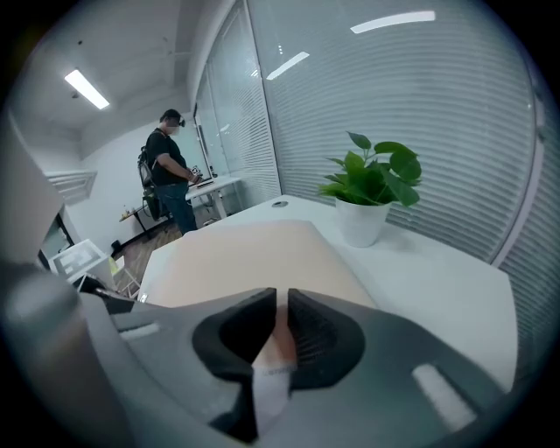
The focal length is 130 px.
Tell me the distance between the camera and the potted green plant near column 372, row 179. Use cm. The potted green plant near column 372, row 179 sits about 18.3 cm away.
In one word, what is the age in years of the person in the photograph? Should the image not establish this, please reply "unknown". Unknown
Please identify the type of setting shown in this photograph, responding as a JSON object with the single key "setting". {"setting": "indoor office"}
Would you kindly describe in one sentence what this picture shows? A fisheye view from behind a dark gripper shows a white table bearing a leafy green plant in a white pot, with a person in a dark shirt and jeans standing at another table in the background beside a glass partition with blinds.
